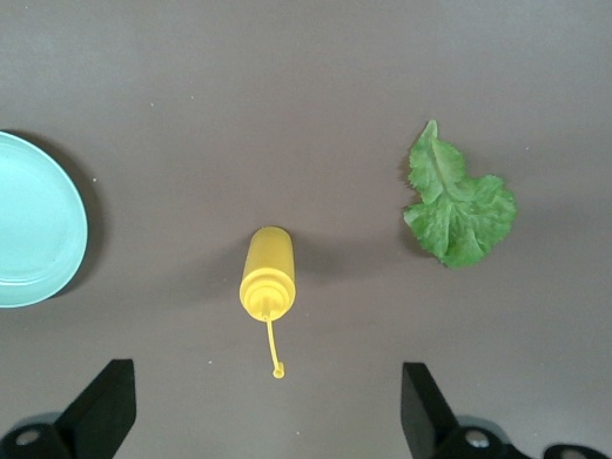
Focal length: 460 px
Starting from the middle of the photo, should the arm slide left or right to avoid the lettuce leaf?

left

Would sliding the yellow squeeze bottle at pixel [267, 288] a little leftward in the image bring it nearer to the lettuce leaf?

no

